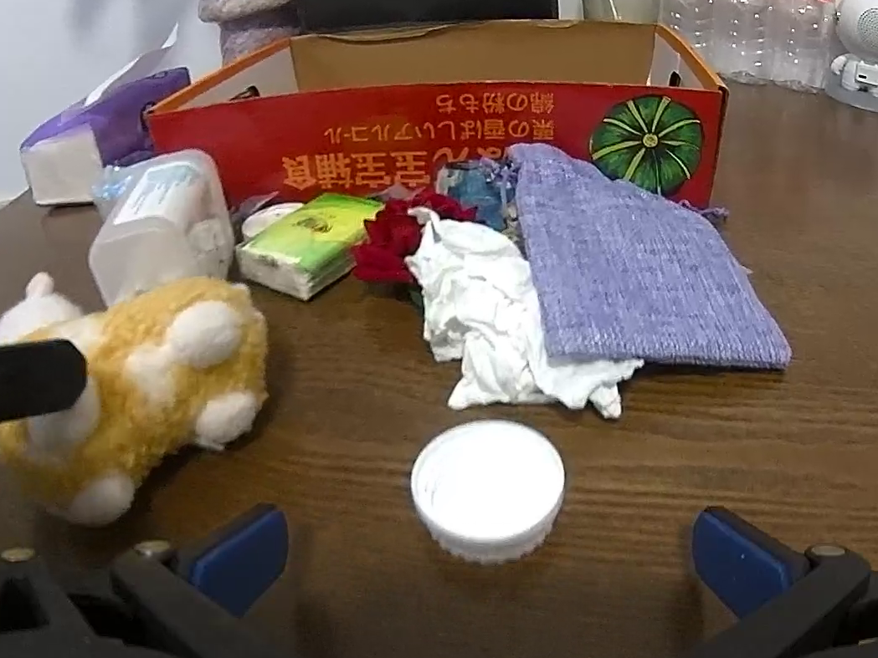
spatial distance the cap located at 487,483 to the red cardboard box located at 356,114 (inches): 8.7
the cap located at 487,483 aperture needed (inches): 1.5
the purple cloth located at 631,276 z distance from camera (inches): 8.8
